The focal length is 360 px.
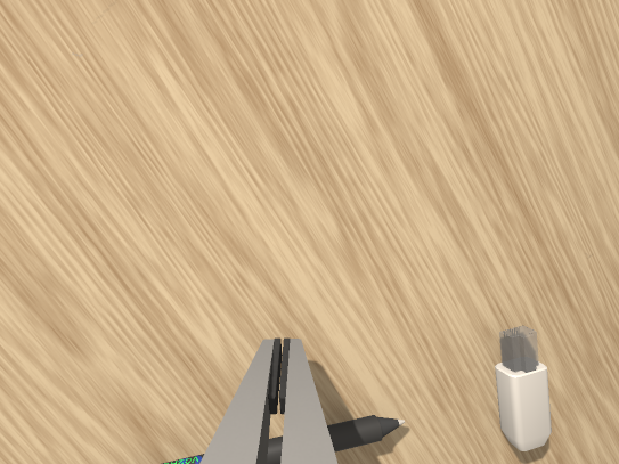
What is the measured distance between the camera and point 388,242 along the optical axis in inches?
5.48

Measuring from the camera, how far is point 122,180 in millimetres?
115

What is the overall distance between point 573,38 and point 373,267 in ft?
0.404

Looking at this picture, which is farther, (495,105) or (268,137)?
(495,105)

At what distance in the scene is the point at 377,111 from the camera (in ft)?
0.440

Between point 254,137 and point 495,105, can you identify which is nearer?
point 254,137

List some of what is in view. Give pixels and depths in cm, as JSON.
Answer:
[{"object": "plug", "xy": [522, 390], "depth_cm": 14.5}]

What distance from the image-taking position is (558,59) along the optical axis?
0.151 metres

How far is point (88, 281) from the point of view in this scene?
11.5 centimetres

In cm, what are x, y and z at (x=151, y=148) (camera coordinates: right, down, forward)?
(-5.1, -2.7, 11.7)

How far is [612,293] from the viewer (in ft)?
0.548

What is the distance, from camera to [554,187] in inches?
6.11

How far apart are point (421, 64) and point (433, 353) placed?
112 mm

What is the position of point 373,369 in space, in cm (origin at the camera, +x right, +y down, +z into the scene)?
(2.5, 5.4, 14.2)

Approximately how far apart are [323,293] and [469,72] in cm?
10.0

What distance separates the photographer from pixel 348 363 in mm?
139

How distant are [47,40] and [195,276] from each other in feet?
0.275
